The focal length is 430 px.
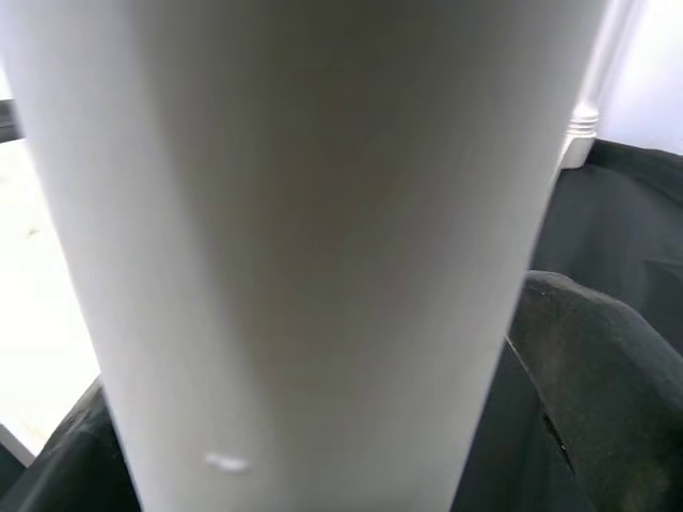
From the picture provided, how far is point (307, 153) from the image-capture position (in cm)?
3.9

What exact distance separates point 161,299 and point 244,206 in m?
0.01

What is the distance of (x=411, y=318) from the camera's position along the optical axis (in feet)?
0.16

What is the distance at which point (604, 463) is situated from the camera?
0.199ft

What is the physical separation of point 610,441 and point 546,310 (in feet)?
0.07

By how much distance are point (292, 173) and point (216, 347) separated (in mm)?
22

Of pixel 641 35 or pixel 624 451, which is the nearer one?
pixel 624 451

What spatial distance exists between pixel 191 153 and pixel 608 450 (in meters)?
0.07

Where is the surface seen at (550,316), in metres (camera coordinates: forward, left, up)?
(0.074, -0.036, -0.011)

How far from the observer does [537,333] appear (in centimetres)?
7.8

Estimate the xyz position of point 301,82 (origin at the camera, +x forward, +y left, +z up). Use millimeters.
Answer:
(37, 3, 15)

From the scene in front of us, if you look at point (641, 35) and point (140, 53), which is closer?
point (140, 53)

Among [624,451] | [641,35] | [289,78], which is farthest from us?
[641,35]

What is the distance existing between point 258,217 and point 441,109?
2.0cm

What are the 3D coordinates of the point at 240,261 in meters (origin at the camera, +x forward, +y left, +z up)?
(0.044, 0.010, -0.001)

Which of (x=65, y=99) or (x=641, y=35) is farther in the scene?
(x=641, y=35)

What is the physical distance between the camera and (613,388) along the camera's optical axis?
6.1 centimetres

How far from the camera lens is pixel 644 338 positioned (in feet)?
0.20

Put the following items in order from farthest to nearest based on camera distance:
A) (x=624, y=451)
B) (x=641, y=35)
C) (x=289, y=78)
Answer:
(x=641, y=35)
(x=624, y=451)
(x=289, y=78)

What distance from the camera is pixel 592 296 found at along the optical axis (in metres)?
0.07

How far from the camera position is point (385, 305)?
0.05 m

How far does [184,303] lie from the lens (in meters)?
0.05
